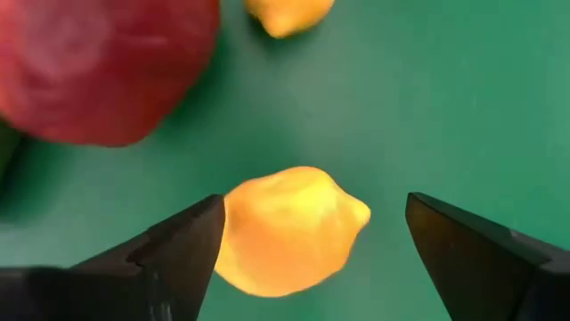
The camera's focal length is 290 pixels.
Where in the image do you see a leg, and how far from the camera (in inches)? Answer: can't see any leg
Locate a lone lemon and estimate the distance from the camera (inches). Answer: (287, 229), 4.8 inches
